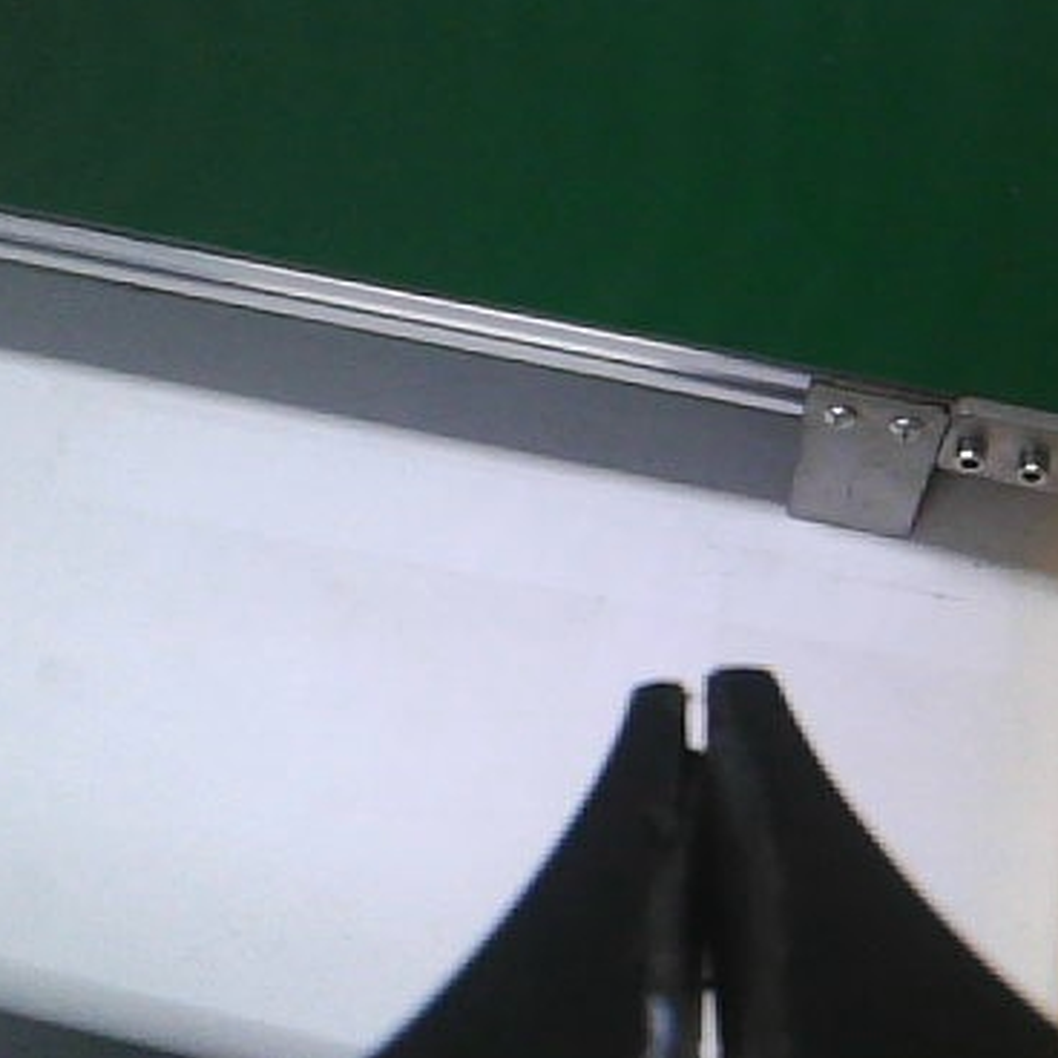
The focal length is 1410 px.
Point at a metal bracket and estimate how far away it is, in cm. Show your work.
Position in the image: (869, 441)
Edge pixels: (802, 447), (929, 472)
Size in pixels = √((929 − 802)² + (472 − 447)²) = 129 px
Actual size ≈ 3.2 cm
Depth = focal length × actual size / size in pixels = 1410 × 3.2 / 129 = 35.0 cm
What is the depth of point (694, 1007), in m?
0.077
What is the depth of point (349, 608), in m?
0.371
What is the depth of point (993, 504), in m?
0.390
